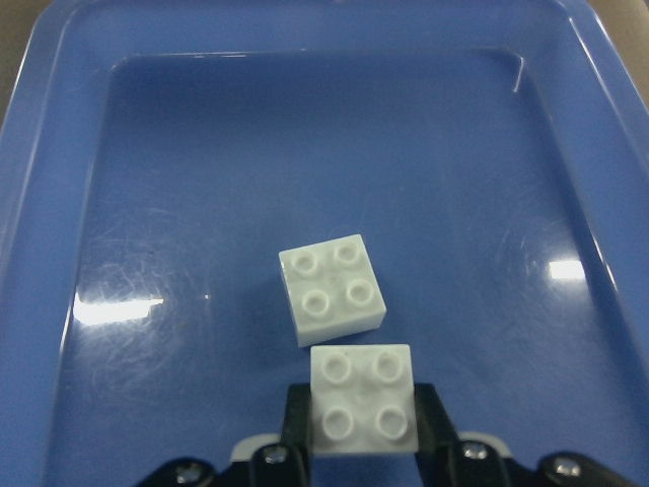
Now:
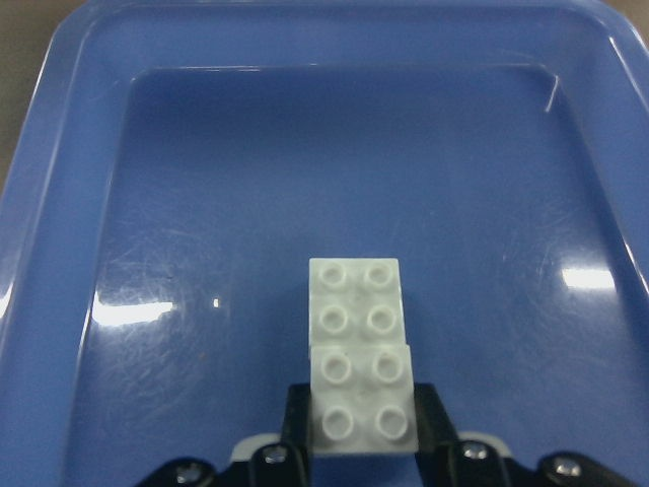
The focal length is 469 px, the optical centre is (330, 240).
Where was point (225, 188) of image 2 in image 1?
[204, 168]
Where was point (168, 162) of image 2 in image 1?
[149, 145]
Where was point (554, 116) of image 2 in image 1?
[520, 96]
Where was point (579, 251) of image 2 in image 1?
[541, 222]
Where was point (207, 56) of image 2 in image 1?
[185, 43]
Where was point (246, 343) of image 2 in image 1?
[224, 312]
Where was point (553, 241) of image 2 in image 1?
[516, 214]
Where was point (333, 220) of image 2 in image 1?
[307, 197]
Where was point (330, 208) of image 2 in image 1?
[304, 186]
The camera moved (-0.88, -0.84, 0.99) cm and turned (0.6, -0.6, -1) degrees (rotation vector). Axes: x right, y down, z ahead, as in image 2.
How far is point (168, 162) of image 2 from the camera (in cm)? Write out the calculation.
Same point in image 1: (149, 145)
Lens distortion: small
Corrected for the turn = (149, 145) rotated by (-0.6, 0.6, 1) degrees = (157, 147)
Shift in y = 147 - 162 = -15 px
Pixels from centre = 147 - 240 = -93 px
Depth = (focal length · move down - pixels from centre · move ahead) / shift = (469 · (-0.84) - (-93) · 0.99) / (-15) = (-393.96 - (-92.07)) / (-15) = -301.89 / (-15) = 20.1 cm
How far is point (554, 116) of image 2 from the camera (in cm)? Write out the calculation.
Same point in image 1: (520, 96)
Lens distortion: small
Corrected for the turn = (520, 96) rotated by (-0.6, 0.6, 1) degrees = (528, 104)
Shift in x = 528 - 554 = -26 px
Pixels from centre = 528 - 330 = 198 px
Depth = (focal length · move right - pixels from centre · move ahead) / shift = (469 · (-0.88) - 198 · 0.99) / (-26) = (-412.72 - 196.02) / (-26) = -608.74 / (-26) = 23.4 cm
